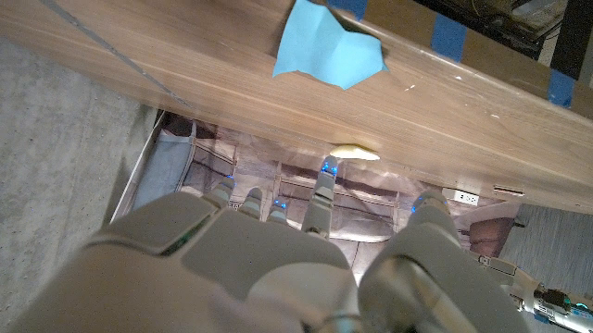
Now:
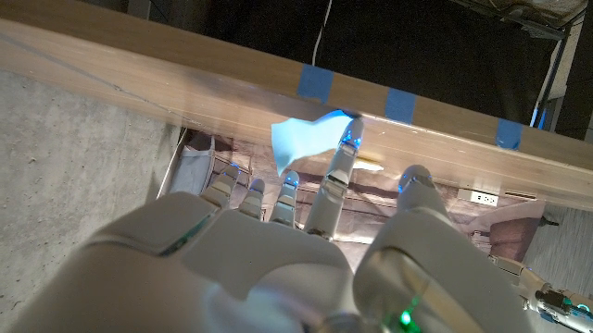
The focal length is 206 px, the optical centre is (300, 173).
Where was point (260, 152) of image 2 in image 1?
[246, 141]
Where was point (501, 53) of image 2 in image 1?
hidden
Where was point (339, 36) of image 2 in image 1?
hidden
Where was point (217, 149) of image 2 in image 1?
[198, 136]
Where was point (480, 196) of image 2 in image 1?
[462, 195]
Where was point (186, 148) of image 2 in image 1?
[163, 132]
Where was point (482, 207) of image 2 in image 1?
[463, 207]
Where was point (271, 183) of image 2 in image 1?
[257, 175]
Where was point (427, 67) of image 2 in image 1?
hidden
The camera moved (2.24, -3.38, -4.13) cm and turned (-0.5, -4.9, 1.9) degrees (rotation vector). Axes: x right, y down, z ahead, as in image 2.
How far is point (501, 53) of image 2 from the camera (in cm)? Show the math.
Same point in image 1: hidden, so can't triangulate
Depth by eye ≈ 90.7 cm
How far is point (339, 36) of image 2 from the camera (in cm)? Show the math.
Same point in image 1: hidden, so can't triangulate
Depth by eye ≈ 77.2 cm
